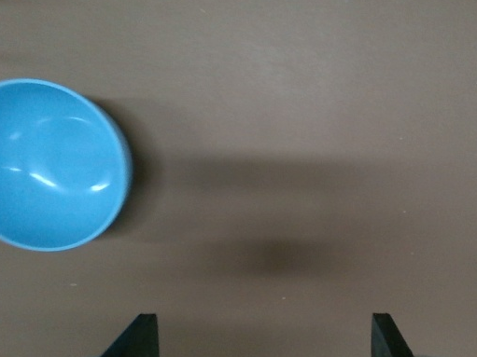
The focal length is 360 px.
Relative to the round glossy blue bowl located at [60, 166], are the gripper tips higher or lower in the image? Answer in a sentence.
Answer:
In the image, the gripper tips appear lower than the round glossy blue bowl located at [60, 166].
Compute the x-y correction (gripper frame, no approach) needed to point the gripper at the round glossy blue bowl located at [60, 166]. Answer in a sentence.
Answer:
The in-plane displacement from the gripper axis to the round glossy blue bowl located at [60, 166] amounts to 19.1 cm left and 6.5 cm up.
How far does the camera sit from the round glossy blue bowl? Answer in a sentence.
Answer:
The z-distance from the camera to the round glossy blue bowl is 31.6 cm.
